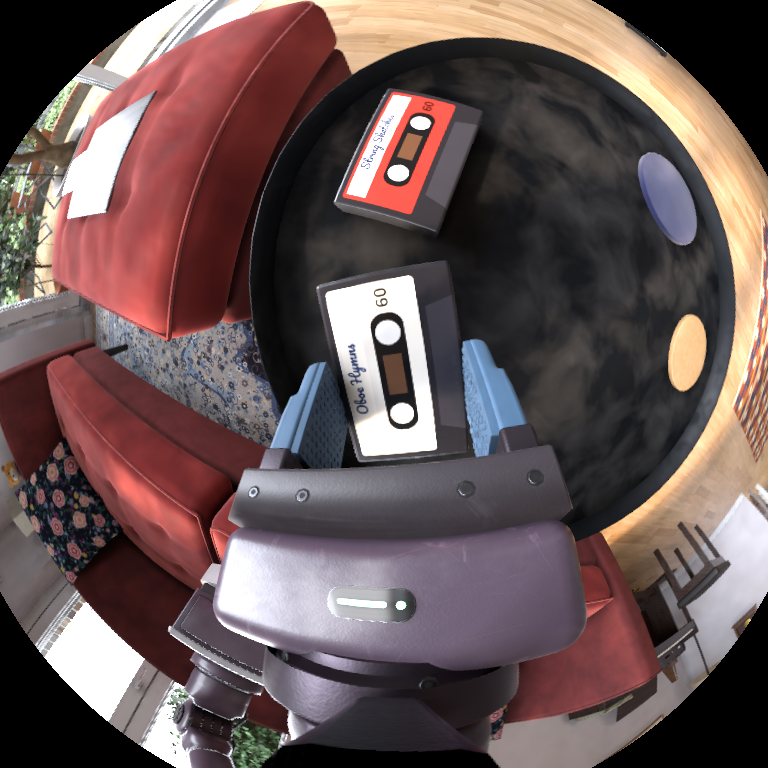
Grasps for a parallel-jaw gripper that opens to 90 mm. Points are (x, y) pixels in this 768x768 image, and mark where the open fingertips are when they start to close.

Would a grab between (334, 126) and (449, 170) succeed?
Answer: No

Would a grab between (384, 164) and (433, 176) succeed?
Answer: No

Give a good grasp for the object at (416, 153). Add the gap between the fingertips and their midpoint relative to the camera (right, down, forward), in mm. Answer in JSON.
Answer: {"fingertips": [[351, 147], [477, 181]], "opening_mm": 86, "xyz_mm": [18, -142, 124]}

